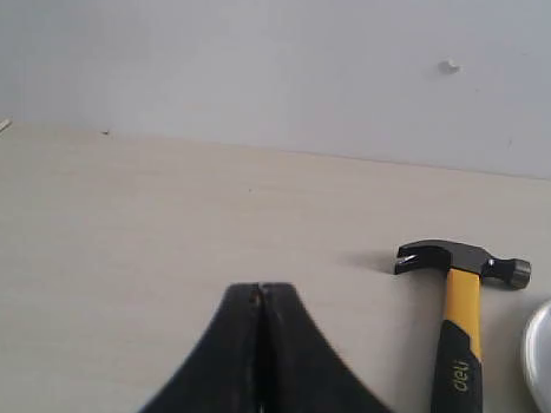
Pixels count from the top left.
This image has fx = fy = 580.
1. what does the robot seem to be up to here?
it looks like the gripper may be about to pick something up, though it isn't holding anything yet.
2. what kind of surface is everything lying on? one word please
table
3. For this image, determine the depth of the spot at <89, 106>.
27.7 inches
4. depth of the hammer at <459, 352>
15.9 inches
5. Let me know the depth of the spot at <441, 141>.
27.3 inches
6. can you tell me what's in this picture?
a dark gripper points out over a pale tabletop with a black and yellow hammer on the right, next to part of a round whitish object at the edge.
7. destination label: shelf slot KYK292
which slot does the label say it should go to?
the label says it should go to slot KYK292.
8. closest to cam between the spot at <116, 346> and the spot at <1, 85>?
the spot at <116, 346>
